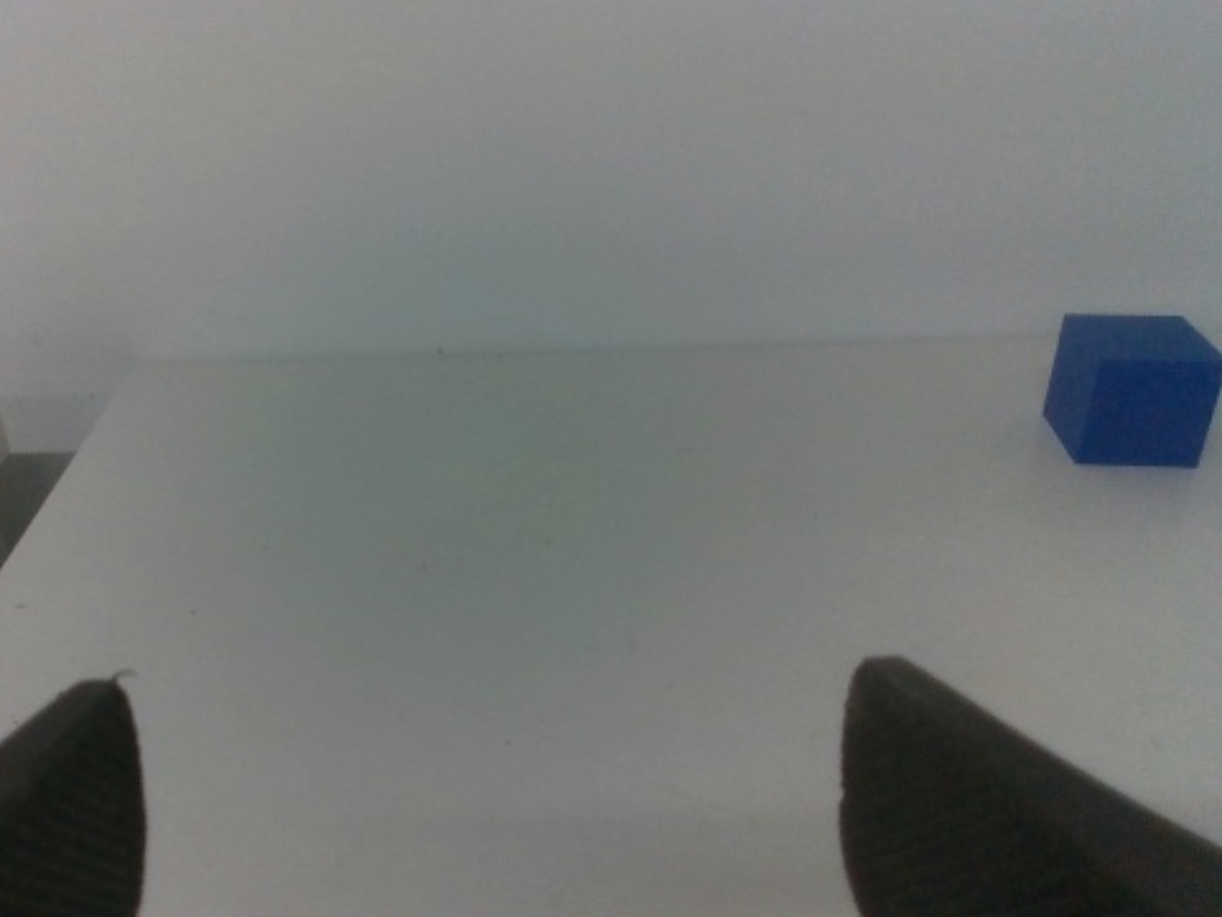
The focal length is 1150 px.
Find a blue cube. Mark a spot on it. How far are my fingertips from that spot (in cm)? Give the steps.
Where the fingertips would meet: at (501, 741), depth ≈ 11.9 cm
Blue cube: at (1134, 390), depth ≈ 47.9 cm
Forward = object depth - fingertip depth = 47.9 - 11.9 = 36.0 cm
Right of the fingertips ≈ 27.2 cm
Down from the fingertips ≈ -5.9 cm
Total distance = √(forward² + right² + down²) = √(36.0² + 27.2² + (-5.9)²) = 45.5 cm
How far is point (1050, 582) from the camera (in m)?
0.43
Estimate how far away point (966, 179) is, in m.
0.58
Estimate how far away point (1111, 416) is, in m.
0.49
